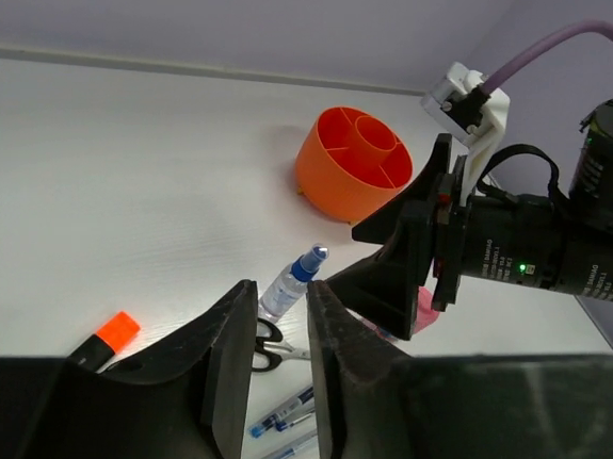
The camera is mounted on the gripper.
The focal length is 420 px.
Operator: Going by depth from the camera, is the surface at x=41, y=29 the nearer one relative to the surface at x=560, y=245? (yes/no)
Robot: No
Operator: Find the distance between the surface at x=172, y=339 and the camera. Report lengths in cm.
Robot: 8.9 centimeters
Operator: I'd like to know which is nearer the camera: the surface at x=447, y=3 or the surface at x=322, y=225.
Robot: The surface at x=322, y=225
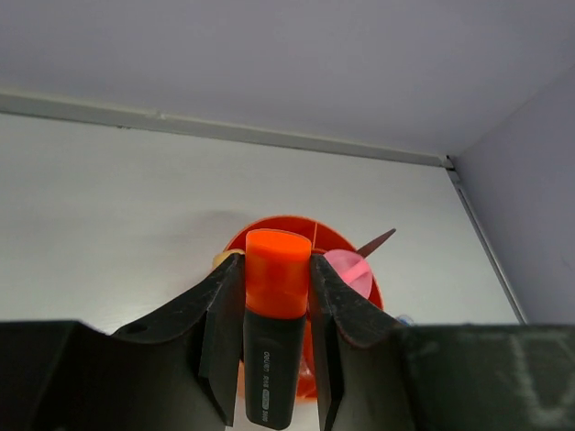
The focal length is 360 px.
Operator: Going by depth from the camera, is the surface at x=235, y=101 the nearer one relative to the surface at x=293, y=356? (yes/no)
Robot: No
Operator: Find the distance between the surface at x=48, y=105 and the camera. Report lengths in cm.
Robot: 38.1 centimeters
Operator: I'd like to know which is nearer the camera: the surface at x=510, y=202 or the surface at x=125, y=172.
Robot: The surface at x=125, y=172
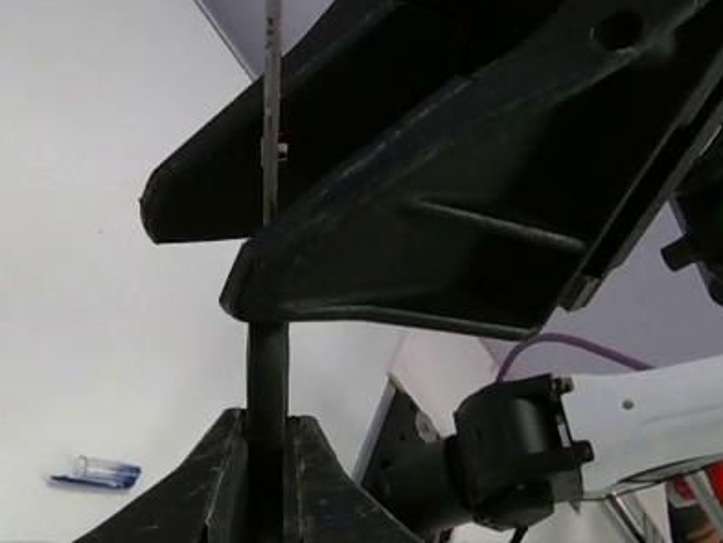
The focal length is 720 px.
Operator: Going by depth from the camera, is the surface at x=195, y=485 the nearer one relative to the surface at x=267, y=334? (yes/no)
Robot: Yes
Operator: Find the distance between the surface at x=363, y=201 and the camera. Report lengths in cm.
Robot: 12.2 centimeters
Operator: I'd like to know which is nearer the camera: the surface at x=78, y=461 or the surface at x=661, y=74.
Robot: The surface at x=661, y=74
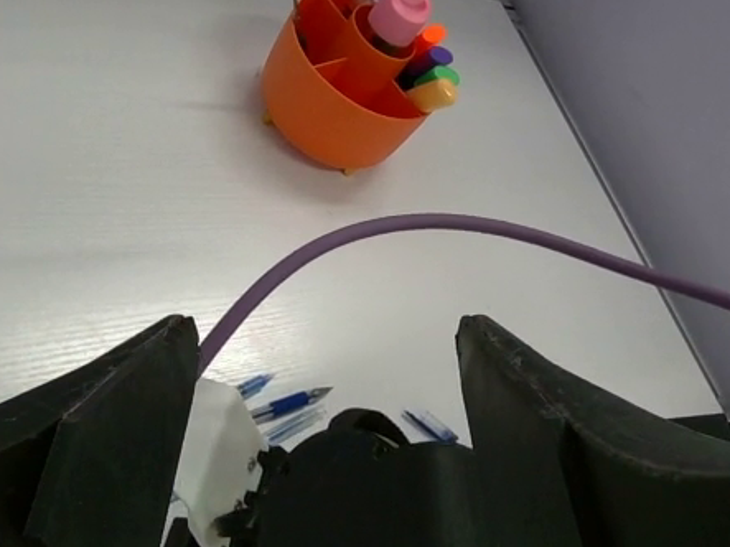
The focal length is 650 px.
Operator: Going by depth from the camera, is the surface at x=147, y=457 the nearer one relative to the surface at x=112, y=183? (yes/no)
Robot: Yes
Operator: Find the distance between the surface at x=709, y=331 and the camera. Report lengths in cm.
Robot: 79.2 centimeters
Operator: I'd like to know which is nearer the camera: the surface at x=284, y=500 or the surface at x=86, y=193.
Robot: The surface at x=284, y=500
